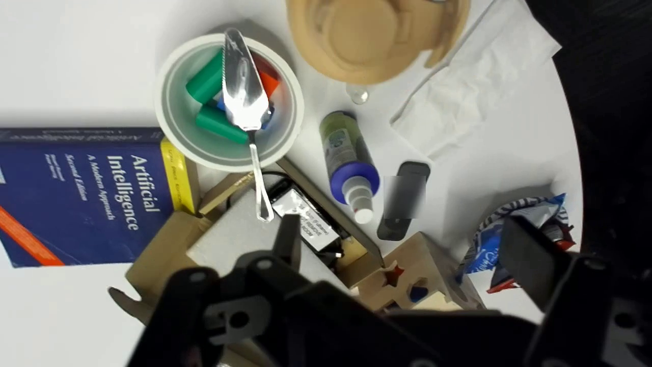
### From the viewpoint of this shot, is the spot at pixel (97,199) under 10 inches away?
No

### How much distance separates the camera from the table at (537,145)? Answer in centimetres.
53.4 centimetres.

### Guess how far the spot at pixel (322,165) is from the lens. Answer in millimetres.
Maybe 513 millimetres.

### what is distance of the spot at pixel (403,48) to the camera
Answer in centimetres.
The spot at pixel (403,48) sits about 19.9 centimetres away.

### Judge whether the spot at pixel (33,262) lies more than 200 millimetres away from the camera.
Yes

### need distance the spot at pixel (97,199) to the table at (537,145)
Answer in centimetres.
The distance is about 59.2 centimetres.

